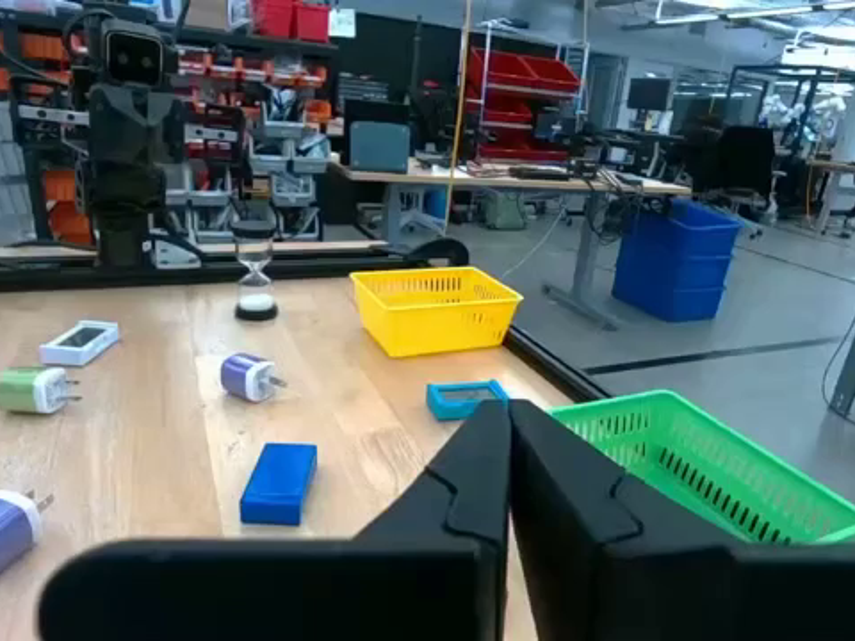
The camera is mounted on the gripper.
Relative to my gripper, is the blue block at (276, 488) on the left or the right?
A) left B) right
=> A
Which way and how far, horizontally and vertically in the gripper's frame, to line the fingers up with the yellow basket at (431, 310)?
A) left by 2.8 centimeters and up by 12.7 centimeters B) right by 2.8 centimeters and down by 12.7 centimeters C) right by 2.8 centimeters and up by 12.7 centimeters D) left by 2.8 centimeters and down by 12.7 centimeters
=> D
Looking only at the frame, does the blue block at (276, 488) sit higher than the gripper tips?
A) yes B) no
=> B
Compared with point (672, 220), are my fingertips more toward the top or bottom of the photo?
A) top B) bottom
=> B
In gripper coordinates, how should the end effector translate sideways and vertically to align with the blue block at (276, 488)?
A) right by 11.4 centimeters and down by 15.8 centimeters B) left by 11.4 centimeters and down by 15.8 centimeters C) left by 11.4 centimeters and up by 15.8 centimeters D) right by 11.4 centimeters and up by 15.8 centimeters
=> B
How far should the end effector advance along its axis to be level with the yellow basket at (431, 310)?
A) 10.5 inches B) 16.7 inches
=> B
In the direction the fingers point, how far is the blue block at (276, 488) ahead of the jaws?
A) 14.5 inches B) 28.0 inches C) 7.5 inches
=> C
